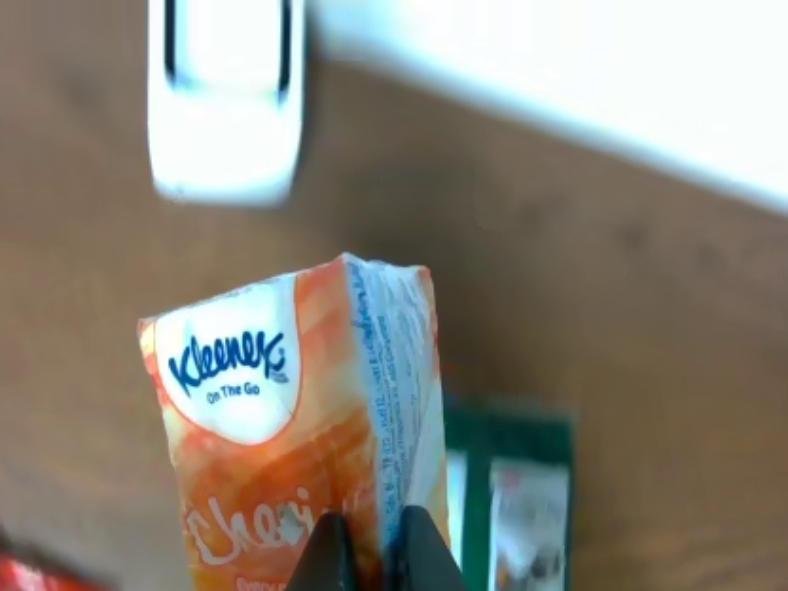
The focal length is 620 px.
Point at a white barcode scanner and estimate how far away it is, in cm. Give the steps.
Position in the image: (226, 95)
Edges: (148, 102), (304, 102)
Size in pixels = 304 - 148 = 156 px
Actual size: about 8.9 cm
Distance from the camera = focal length * actual size / size in pixels = 620 * 8.9 / 156 = 35.4 cm
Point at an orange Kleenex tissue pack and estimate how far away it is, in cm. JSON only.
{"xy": [292, 455], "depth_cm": 9.6}
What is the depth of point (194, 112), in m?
0.354
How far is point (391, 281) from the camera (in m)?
0.098
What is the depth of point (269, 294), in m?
0.094
